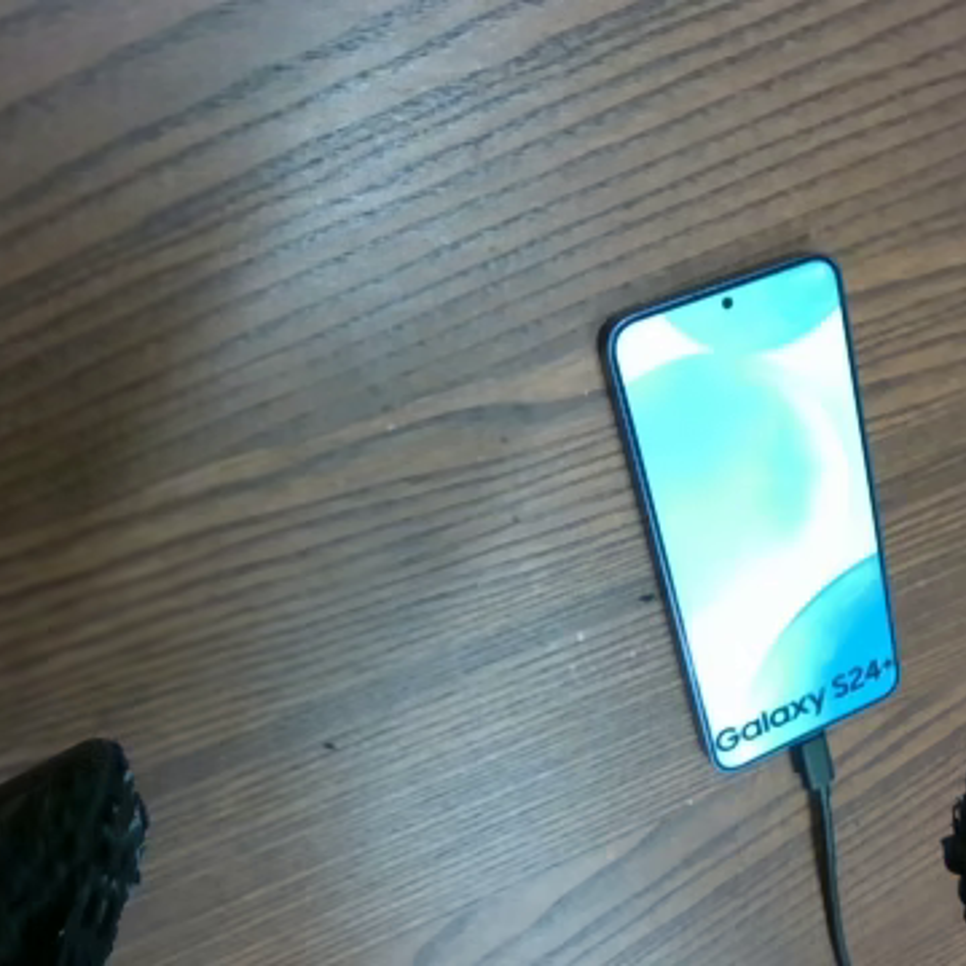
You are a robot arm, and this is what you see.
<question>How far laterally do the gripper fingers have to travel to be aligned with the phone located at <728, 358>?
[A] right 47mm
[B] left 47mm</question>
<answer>[A] right 47mm</answer>
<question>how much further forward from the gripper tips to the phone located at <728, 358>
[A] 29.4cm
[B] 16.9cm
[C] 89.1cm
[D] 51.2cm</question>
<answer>[B] 16.9cm</answer>
